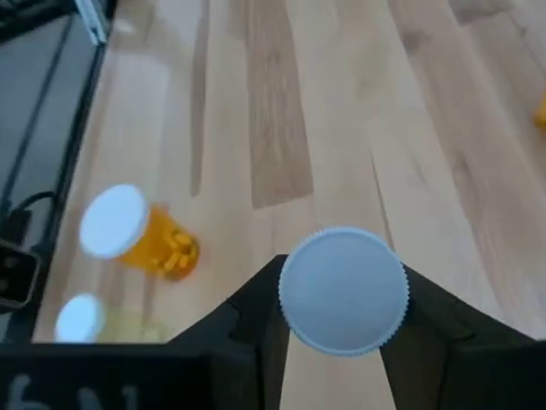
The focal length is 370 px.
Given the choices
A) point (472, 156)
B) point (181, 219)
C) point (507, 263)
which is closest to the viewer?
point (507, 263)

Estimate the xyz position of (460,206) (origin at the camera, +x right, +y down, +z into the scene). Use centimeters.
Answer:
(11.1, 0.1, 21.2)

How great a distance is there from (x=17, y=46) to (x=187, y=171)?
1.501 feet

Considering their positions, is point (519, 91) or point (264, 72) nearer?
point (519, 91)

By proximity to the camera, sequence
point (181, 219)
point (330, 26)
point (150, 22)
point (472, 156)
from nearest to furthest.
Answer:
point (472, 156), point (181, 219), point (330, 26), point (150, 22)

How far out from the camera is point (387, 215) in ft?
0.742

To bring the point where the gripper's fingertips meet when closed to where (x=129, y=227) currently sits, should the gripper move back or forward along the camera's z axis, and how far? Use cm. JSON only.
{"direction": "forward", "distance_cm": 10.2}

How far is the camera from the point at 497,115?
0.230m

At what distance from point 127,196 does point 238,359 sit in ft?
0.600

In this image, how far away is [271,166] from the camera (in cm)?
27.8

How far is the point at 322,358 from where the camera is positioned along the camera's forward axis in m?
0.202

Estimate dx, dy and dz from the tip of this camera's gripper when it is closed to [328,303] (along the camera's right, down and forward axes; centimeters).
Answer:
(-0.5, 0.1, -3.3)

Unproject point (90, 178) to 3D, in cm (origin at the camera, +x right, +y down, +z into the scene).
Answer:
(-17.0, -2.5, 35.4)

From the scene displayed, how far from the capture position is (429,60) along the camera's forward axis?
0.887 feet

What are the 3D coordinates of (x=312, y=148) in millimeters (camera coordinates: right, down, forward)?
(29, -41, 272)

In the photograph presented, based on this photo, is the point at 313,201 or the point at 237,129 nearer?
the point at 313,201

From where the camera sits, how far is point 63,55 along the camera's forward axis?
49.5 centimetres

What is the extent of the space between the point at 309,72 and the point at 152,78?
0.179 meters

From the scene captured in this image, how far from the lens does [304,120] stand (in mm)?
288

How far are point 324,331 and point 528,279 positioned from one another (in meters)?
0.163

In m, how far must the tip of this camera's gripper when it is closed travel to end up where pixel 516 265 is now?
0.137

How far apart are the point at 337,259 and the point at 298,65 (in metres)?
0.279

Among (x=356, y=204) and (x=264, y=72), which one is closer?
(x=356, y=204)

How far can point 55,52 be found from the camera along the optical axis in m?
0.509

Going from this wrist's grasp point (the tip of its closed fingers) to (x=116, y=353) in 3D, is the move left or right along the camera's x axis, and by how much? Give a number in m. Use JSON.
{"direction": "left", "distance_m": 0.032}

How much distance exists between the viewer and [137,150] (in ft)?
1.141
